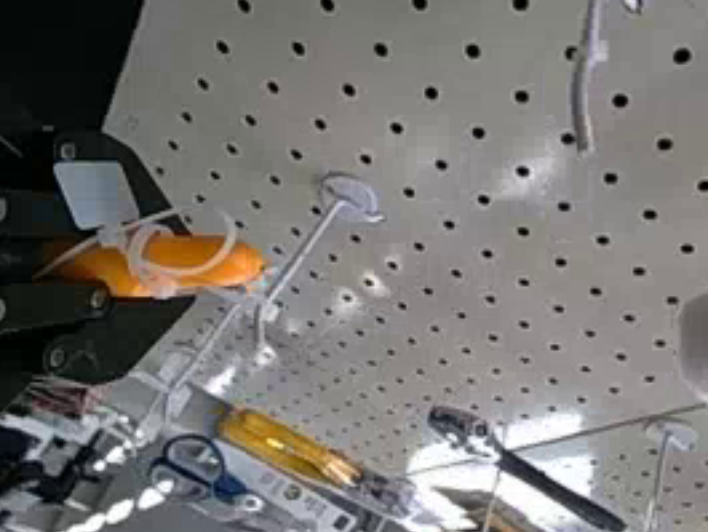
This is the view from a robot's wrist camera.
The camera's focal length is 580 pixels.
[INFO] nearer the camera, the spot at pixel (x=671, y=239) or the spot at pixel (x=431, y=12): the spot at pixel (x=431, y=12)
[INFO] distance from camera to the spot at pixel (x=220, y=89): 307 millimetres
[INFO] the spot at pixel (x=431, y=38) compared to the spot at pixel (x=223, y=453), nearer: the spot at pixel (x=431, y=38)
